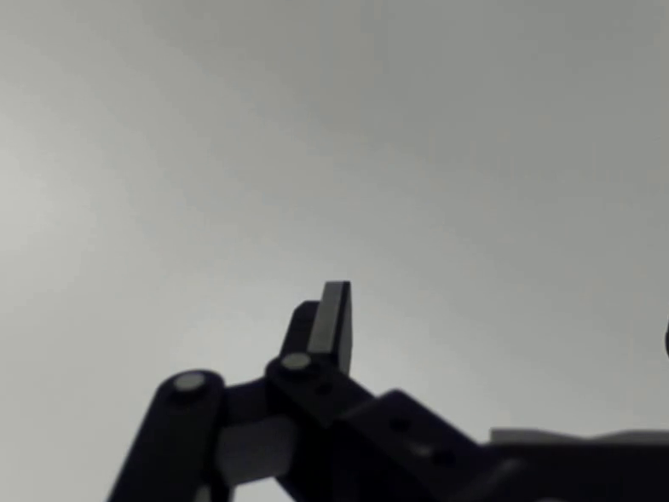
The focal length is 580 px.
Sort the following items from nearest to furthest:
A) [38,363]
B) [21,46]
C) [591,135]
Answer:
1. [591,135]
2. [21,46]
3. [38,363]

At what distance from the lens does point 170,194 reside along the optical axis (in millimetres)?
418

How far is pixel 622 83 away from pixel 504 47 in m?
0.07

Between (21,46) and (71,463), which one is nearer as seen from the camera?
(21,46)

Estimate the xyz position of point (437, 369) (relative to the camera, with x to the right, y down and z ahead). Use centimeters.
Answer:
(7.3, 8.3, 40.8)

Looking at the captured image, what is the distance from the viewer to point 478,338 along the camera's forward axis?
395 mm

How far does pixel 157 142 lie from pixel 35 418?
0.25 m

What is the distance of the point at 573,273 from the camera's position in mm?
369

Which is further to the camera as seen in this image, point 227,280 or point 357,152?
point 227,280

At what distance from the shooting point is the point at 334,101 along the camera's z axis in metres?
0.38

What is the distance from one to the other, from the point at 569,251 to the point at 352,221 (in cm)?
14.4

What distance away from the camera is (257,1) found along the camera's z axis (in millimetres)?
369

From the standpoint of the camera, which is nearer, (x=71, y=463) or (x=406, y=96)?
(x=406, y=96)

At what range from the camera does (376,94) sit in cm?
36.8

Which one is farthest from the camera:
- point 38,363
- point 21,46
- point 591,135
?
point 38,363

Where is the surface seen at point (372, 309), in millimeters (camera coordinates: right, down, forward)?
(27, 41, 407)

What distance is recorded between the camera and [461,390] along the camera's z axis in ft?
1.34

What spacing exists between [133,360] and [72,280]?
75 millimetres

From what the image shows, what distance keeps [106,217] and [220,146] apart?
0.338 ft

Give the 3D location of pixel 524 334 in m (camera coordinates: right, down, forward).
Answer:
(0.129, 0.057, 0.387)

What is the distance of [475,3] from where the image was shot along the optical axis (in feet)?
1.12

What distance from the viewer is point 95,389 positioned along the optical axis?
477mm

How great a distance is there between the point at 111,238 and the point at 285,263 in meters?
0.13
